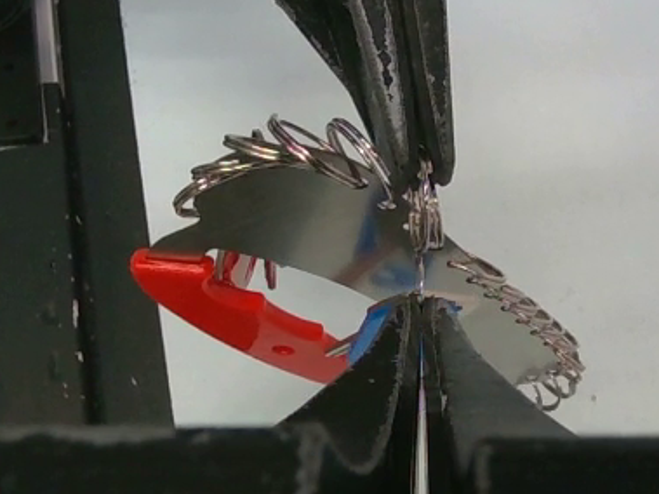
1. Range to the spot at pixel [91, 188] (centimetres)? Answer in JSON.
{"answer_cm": 42.8}
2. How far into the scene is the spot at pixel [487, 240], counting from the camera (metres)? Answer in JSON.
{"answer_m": 0.441}
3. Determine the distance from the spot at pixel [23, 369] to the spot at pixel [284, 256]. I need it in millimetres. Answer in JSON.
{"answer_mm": 272}
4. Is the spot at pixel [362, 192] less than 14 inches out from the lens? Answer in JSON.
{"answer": true}
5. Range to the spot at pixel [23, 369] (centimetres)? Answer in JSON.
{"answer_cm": 37.9}
